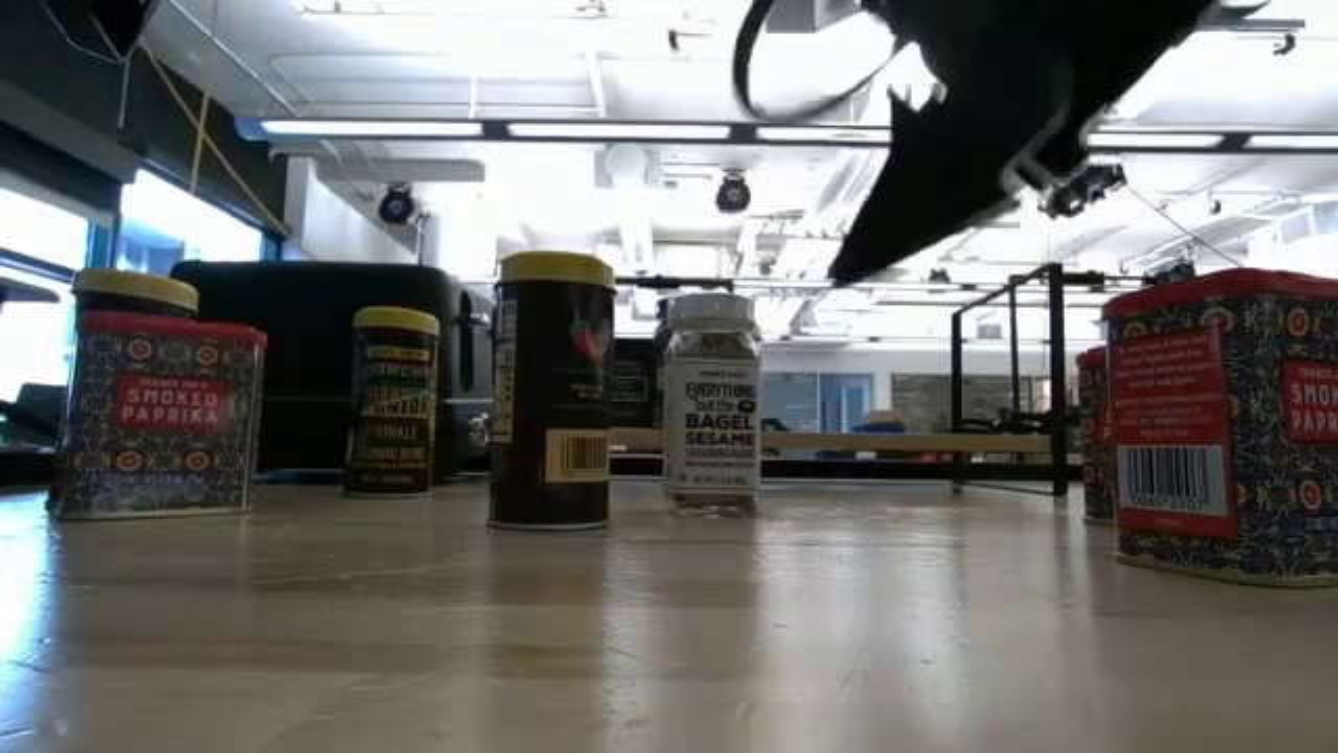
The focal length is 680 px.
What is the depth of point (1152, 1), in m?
0.206
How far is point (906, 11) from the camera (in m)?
0.178
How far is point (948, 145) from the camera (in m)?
0.229
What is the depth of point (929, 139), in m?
0.231
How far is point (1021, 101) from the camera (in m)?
0.168
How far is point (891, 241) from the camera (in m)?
0.266
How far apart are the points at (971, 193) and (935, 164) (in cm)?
2.0
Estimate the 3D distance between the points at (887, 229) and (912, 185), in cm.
1.8
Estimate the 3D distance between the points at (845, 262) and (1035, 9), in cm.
10.5
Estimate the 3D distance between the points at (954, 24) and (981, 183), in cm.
6.6
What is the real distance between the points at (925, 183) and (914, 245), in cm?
2.3
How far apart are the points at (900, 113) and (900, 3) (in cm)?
6.0
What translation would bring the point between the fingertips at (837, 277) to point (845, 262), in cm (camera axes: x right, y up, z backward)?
0.1, 0.4, 1.1
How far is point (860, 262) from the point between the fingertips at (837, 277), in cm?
1.6
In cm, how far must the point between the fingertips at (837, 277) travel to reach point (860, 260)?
1.7
